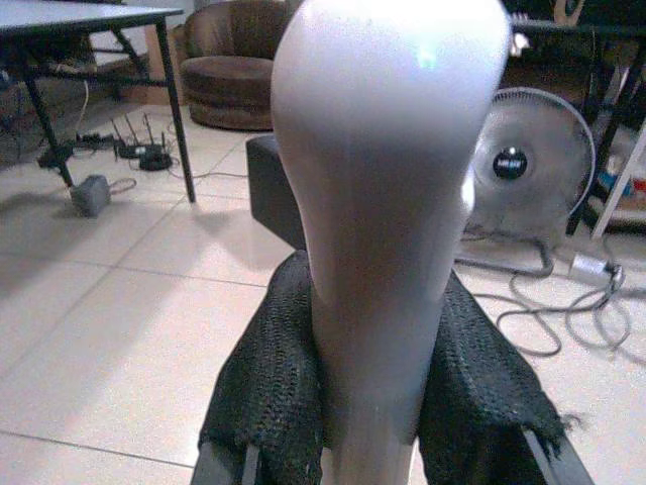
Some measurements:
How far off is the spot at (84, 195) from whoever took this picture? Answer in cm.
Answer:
130.8
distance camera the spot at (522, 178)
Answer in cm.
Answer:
110.2
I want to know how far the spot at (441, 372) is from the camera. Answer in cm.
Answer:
6.4
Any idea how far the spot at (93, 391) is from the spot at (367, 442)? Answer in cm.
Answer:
90.8
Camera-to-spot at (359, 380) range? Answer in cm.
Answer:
6.1
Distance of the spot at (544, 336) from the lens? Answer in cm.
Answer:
95.0
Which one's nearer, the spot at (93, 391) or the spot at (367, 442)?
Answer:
spot at (367, 442)
